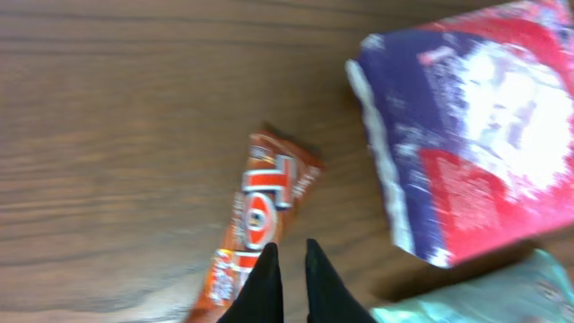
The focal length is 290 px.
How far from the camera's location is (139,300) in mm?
191

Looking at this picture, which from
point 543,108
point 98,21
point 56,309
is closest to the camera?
point 543,108

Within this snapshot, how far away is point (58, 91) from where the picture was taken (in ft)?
0.67

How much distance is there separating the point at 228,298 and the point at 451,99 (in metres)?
0.18

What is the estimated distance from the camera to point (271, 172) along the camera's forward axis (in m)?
0.20

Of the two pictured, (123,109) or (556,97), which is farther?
(123,109)

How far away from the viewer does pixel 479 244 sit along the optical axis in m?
0.15

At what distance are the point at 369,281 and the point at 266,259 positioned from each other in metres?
0.14

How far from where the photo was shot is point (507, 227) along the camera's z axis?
0.484 feet

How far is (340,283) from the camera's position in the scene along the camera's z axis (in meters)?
0.07

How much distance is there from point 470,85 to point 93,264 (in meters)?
0.25

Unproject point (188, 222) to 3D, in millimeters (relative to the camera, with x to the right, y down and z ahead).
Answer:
(-65, 43, 197)

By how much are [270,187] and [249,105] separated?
61 millimetres

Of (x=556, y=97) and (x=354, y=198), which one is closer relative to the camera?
(x=556, y=97)

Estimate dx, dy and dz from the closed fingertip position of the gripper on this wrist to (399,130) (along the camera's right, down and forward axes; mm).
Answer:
(63, -51, 63)

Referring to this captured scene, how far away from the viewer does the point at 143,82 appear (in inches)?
8.12

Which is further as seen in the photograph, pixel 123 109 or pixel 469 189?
pixel 123 109

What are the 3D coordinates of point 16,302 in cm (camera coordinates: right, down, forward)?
(-17.4, 9.3, 18.8)

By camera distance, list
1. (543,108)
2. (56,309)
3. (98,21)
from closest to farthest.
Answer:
(543,108) < (56,309) < (98,21)

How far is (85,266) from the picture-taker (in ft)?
0.63

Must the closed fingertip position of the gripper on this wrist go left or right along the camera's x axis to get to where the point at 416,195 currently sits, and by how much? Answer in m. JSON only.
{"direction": "right", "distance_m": 0.071}

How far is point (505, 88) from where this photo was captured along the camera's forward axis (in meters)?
0.15

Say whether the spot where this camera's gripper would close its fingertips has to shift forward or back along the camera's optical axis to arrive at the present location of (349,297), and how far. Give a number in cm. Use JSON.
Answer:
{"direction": "back", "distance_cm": 3.5}

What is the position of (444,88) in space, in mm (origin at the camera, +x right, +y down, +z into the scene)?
(84, -38, 152)

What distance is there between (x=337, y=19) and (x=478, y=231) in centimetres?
16.8

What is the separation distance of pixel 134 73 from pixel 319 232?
17.3 centimetres

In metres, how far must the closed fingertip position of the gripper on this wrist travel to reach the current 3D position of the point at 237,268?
0.11
